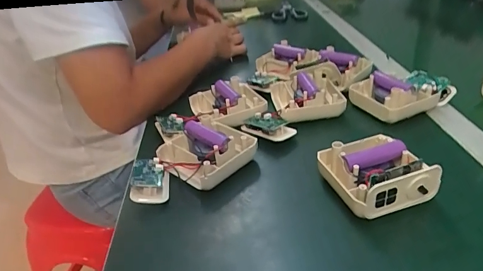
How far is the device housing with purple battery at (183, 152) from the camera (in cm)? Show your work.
Endpoints: (155, 151), (256, 151)
Actual span ≈ 12.2 cm
Span in the image = 256 - 155 = 101 px
Focal length ≈ 360 px
Distance from the camera = focal length * actual span / span in the image = 360 * 12.2 / 101 = 43.5 cm
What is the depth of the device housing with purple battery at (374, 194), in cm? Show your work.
Endpoints: (318, 170), (442, 170)
Actual span ≈ 12.8 cm
Span in the image = 442 - 318 = 124 px
Distance from the camera = focal length * actual span / span in the image = 360 * 12.8 / 124 = 37.2 cm
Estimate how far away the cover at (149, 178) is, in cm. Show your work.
Endpoints: (149, 159), (149, 204)
Actual span ≈ 5.1 cm
Span in the image = 204 - 159 = 45 px
Distance from the camera = focal length * actual span / span in the image = 360 * 5.1 / 45 = 40.8 cm
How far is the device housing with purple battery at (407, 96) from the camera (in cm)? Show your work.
Endpoints: (348, 90), (456, 92)
Actual span ≈ 15.9 cm
Span in the image = sqrt((456 - 348)^2 + (92 - 90)^2) = 108 px
Distance from the camera = focal length * actual span / span in the image = 360 * 15.9 / 108 = 53.0 cm
